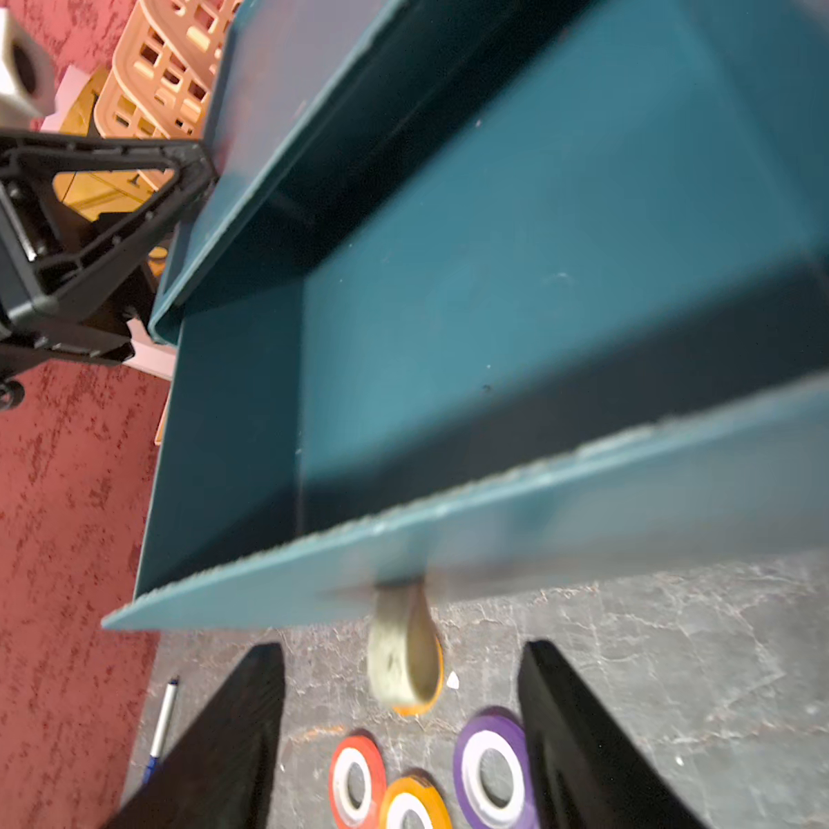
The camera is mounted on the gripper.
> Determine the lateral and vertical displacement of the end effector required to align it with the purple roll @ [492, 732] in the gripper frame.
Right by 53 millimeters, then down by 177 millimeters
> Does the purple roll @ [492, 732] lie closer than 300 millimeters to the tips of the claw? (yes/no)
Yes
